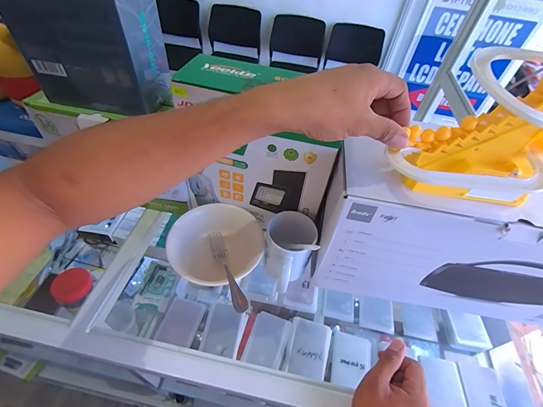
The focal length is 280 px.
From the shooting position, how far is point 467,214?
12.56 inches

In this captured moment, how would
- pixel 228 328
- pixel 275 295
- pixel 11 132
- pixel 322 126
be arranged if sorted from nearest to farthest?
pixel 322 126
pixel 11 132
pixel 228 328
pixel 275 295

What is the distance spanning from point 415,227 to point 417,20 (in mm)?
2588

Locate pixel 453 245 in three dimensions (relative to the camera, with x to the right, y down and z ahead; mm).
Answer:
(227, 52, 348)

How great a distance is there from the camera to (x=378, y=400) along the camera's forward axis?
1.073ft

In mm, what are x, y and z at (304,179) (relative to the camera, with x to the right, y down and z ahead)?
(51, -37, 429)

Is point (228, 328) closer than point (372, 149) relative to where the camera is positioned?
No

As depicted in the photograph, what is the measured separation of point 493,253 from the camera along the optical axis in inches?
13.59

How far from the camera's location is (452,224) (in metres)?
0.33

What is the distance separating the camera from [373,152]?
381 mm

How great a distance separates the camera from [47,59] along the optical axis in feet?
1.24

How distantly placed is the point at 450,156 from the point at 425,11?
8.294ft

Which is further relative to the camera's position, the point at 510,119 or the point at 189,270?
the point at 189,270

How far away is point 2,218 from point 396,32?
9.370ft

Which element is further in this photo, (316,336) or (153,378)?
(153,378)

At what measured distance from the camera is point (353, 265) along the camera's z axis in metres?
0.42

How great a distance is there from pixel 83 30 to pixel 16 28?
97mm

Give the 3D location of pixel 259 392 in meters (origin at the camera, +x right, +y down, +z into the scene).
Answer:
(-0.015, 0.254, 0.373)

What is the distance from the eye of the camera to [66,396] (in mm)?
1098

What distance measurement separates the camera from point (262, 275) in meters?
0.75

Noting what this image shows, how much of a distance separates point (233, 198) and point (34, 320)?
1.118 feet

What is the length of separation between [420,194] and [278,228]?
0.723ft

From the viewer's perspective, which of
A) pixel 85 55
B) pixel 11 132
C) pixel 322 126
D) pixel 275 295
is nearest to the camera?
pixel 322 126
